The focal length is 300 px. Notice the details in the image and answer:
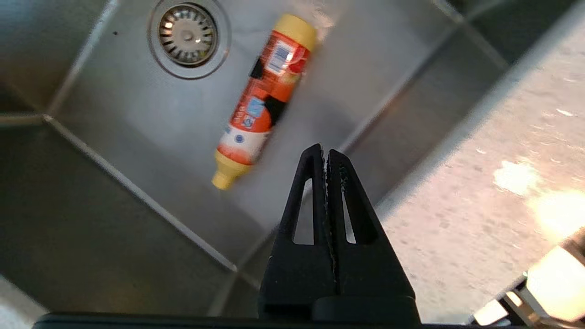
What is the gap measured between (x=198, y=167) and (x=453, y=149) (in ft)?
1.130

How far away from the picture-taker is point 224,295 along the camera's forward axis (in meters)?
0.409

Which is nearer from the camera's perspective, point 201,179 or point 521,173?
point 521,173

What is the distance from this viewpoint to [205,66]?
1.318 feet

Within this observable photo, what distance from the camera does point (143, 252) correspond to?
1.229ft

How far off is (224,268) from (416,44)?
411 mm

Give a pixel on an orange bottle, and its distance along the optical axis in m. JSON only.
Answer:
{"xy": [262, 103], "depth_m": 0.356}

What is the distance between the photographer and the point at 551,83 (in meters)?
0.177

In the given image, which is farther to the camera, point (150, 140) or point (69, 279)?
point (150, 140)

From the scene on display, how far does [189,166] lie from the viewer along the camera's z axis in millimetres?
434

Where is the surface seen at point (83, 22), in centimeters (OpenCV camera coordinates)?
(-26.4, -18.4, 37.0)

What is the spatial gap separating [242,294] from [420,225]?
11.59 inches

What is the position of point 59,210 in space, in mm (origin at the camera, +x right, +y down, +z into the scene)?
(-273, 50, 343)

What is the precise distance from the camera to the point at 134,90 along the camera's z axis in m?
0.414

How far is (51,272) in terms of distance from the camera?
288 mm

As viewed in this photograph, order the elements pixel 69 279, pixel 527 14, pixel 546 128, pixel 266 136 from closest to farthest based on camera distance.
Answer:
pixel 546 128, pixel 527 14, pixel 69 279, pixel 266 136

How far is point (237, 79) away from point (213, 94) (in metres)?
0.040

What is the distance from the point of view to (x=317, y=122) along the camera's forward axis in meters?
0.405
